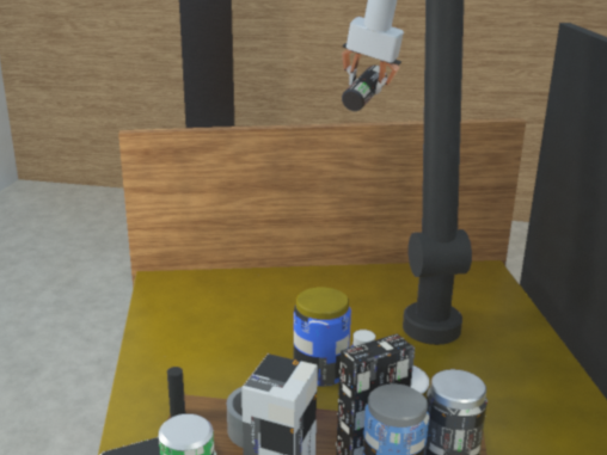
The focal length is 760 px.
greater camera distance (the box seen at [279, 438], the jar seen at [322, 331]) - the jar
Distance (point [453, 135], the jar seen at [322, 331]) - 0.376 m
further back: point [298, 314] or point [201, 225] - point [201, 225]
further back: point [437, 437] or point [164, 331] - point [164, 331]
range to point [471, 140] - 1.514 m
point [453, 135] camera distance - 1.235 m
